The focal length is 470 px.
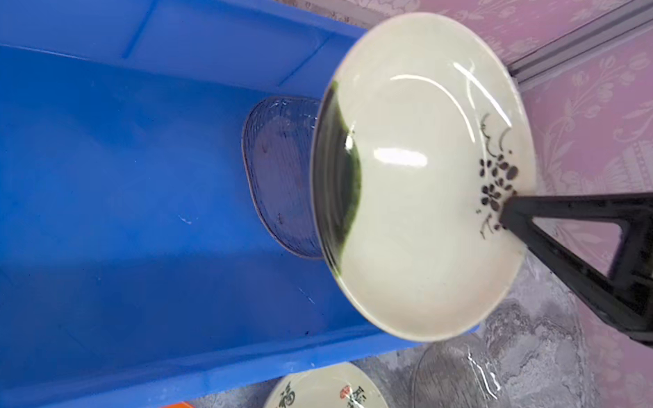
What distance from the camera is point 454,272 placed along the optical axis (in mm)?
270

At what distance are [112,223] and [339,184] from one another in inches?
7.31

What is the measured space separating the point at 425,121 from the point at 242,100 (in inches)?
8.21

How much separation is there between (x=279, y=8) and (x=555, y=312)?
55.5cm

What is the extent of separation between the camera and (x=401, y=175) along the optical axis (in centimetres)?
25.6

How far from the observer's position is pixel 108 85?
335 mm

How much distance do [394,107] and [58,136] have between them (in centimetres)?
22.6

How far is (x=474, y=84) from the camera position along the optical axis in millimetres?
272

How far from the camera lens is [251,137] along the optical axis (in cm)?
39.9

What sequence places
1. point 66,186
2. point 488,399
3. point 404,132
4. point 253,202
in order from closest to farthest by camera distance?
point 404,132
point 66,186
point 253,202
point 488,399

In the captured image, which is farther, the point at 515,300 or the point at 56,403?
the point at 515,300

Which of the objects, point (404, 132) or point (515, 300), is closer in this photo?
point (404, 132)

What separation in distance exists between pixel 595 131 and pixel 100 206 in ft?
2.45

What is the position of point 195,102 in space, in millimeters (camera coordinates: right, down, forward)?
(-113, -81, 384)

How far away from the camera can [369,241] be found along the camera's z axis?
23.8cm

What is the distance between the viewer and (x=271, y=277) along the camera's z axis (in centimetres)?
39.1

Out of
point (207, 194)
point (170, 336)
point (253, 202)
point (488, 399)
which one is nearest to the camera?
point (170, 336)

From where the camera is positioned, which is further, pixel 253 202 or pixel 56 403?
pixel 253 202

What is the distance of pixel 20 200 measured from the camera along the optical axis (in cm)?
27.5

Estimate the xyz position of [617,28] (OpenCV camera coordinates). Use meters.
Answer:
(0.412, -0.240, 0.757)

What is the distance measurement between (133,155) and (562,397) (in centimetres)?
59.2

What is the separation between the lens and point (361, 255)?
0.761 ft

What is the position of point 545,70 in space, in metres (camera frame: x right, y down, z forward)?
(0.347, -0.204, 0.831)
